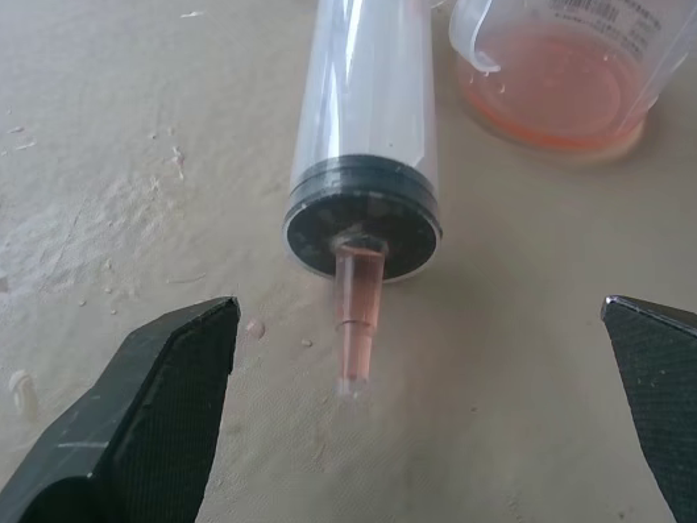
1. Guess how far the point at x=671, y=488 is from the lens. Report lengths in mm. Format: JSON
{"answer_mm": 75}
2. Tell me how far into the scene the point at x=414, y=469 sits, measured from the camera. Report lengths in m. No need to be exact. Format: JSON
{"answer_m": 0.11}
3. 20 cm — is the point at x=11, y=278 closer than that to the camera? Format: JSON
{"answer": true}
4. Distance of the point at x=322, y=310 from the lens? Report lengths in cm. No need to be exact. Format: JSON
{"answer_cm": 13}
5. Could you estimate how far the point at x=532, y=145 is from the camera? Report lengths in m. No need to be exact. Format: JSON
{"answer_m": 0.17}
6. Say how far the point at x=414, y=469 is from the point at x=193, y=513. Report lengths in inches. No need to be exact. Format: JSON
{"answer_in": 2}
